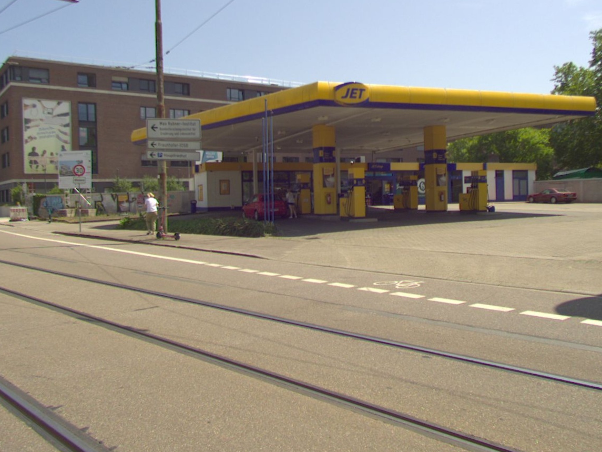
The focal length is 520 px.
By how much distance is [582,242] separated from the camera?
13419mm

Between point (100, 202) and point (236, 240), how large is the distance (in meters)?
30.2

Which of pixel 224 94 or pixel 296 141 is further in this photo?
pixel 224 94

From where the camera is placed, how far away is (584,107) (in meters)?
24.5

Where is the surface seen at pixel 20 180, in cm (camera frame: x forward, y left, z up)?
(5905, 3144, 495)

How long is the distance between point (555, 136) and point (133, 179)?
48.9 meters

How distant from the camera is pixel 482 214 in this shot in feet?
80.1

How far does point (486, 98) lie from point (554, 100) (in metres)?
3.97

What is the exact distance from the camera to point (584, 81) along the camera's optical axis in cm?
5537

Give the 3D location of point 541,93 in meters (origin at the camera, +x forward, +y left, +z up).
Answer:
(23.50, -11.01, 5.84)

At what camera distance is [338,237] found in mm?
17120

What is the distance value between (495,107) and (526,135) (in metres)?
29.7

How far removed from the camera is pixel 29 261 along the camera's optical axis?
13531mm

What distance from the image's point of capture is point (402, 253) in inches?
501

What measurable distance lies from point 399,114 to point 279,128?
668cm

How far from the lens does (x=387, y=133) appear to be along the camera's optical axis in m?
30.9

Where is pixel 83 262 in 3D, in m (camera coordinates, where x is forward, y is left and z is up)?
(12.74, 5.21, -0.84)

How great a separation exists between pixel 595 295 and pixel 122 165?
6383 cm

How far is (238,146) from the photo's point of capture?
36965mm

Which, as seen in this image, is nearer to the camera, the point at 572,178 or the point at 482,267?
the point at 482,267

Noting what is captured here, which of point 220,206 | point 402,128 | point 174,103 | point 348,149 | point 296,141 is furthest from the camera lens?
point 174,103

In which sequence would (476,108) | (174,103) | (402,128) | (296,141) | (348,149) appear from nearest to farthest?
(476,108) < (402,128) < (296,141) < (348,149) < (174,103)

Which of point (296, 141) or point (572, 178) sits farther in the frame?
point (572, 178)
